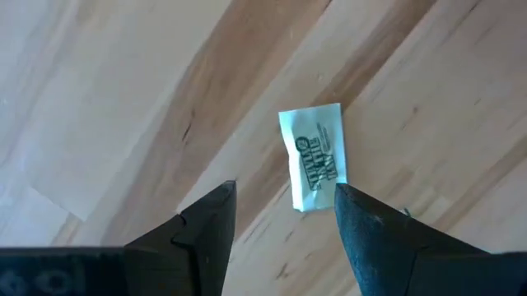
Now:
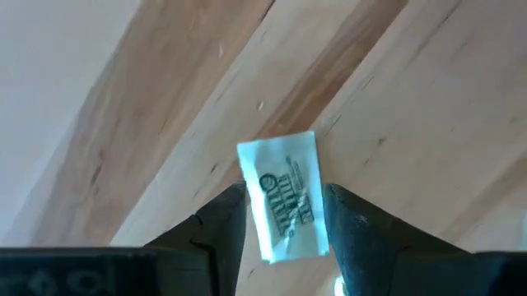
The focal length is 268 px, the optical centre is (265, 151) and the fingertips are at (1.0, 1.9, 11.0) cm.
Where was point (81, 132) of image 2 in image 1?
[178, 96]
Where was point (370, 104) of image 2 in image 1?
[406, 79]
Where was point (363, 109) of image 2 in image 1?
[401, 83]
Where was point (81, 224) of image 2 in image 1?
[170, 173]
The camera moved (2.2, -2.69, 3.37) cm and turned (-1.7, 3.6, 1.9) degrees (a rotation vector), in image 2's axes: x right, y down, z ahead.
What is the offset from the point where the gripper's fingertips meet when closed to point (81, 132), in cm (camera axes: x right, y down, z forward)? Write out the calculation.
Same point in image 1: (178, 96)
Lens distortion: small
Without the rotation = (178, 96) rotated by (1.7, -3.6, -1.9) degrees = (156, 90)
Shift in x = 156 - 81 = 75 px
Pixels from centre = 156 - 265 = -109 px
Depth = (focal length * move right - pixels from centre * move ahead) / shift = (268 * 2.2 - (-109) * 3.37) / 75 = (589.6 - (-367.33)) / 75 = 956.93 / 75 = 12.8 cm
Right of the camera = (x - centre x) * depth / focal length = (81 - 265) * 12.8 / 268 = -8.8 cm
Down from the camera = (y - centre y) * depth / focal length = (132 - 151) * 12.8 / 268 = -0.9 cm
From the fingertips = (right, down, depth) - fingertips = (-8.8, -0.9, 12.8) - (1.0, 1.9, 11.0) = (-9.8, -2.8, 1.8) cm
Between the fingers? no
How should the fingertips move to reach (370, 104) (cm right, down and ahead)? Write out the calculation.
Same point in image 1: (406, 79)
Lens distortion: small
Without the rotation = (406, 79) rotated by (1.7, -3.6, -1.9) degrees = (384, 68)
Shift in y = 68 - 104 = -36 px
Pixels from centre = 68 - 151 = -83 px
Depth = (focal length * move down - pixels from centre * move ahead) / shift = (268 * (-2.69) - (-83) * 3.37) / (-36) = (-720.92 - (-279.71)) / (-36) = -441.21 / (-36) = 12.3 cm
Right of the camera = (x - centre x) * depth / focal length = (370 - 265) * 12.3 / 268 = 4.8 cm
Down from the camera = (y - centre y) * depth / focal length = (104 - 151) * 12.3 / 268 = -2.2 cm
From the fingertips = (right, down, depth) - fingertips = (4.8, -2.2, 12.3) - (1.0, 1.9, 11.0) = (3.8, -4.1, 1.3) cm
Between the fingers? no
